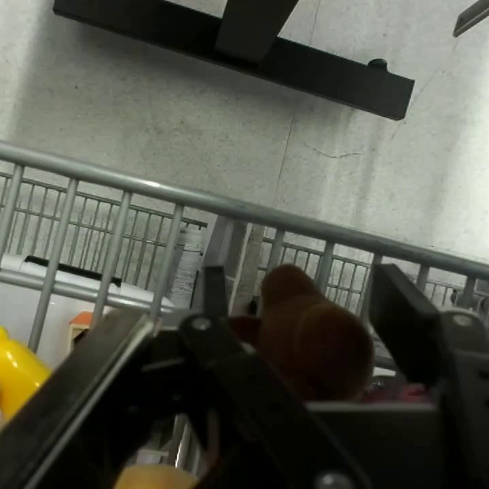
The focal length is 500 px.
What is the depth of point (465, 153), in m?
0.970
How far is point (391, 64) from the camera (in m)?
0.952
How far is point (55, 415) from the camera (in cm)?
9.1
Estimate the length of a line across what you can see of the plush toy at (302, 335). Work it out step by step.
Actual span: about 4.7 cm
Opposite edges: (261, 300), (365, 388)
Span in pixels = sqrt((365 - 261)^2 + (388 - 300)^2) = 136 px
